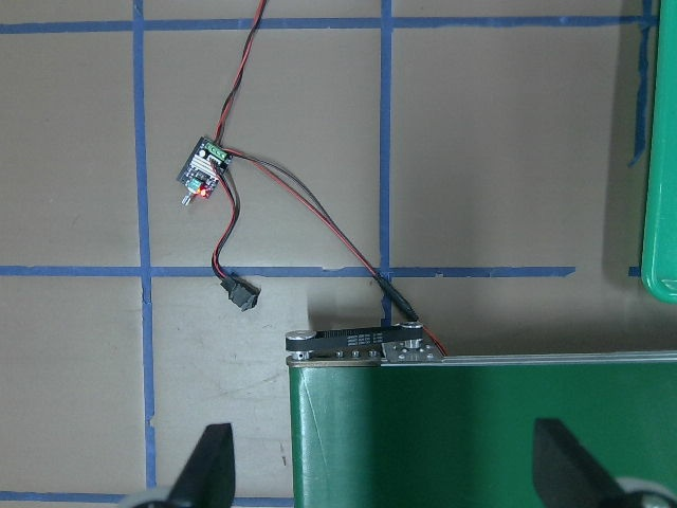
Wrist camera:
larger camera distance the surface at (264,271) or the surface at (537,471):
the surface at (264,271)
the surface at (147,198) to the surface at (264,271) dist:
13.7 centimeters
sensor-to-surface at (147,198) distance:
48.6 centimeters
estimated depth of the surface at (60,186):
48.7 centimeters
